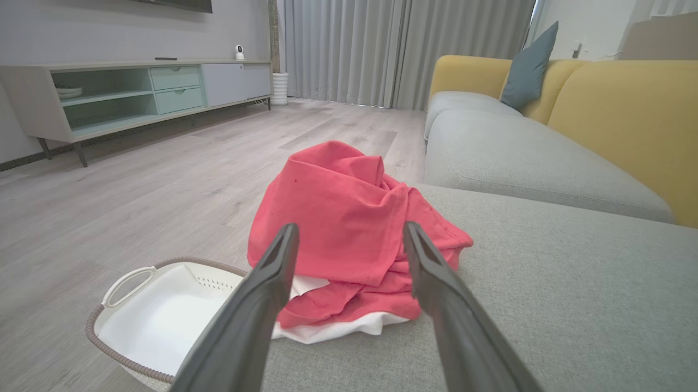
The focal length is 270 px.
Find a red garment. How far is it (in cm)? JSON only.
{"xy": [333, 194], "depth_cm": 24.5}
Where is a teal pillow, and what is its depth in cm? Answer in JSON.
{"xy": [529, 63], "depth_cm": 163.3}
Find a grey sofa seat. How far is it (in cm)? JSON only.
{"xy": [580, 275], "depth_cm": 29.4}
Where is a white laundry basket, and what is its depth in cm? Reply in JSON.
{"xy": [144, 328], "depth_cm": 50.6}
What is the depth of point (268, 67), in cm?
280.8
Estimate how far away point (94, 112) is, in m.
1.568
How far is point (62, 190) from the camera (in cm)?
116.0
